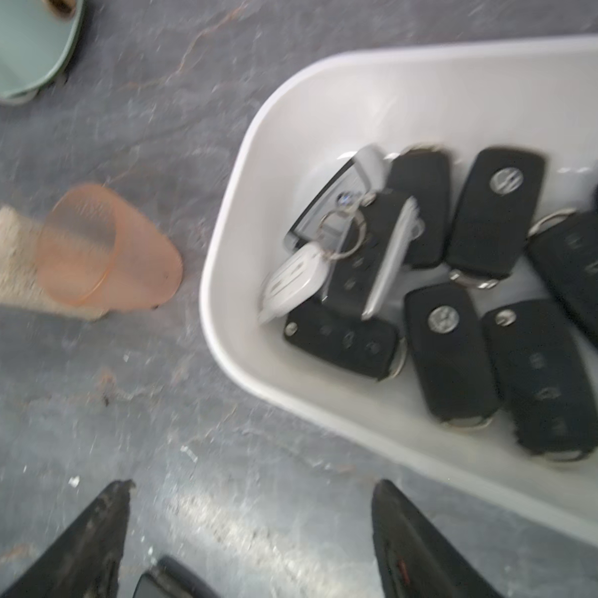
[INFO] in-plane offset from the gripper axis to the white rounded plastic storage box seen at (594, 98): Right by 14.4 cm, then up by 9.5 cm
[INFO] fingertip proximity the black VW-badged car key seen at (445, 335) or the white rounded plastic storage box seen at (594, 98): The black VW-badged car key
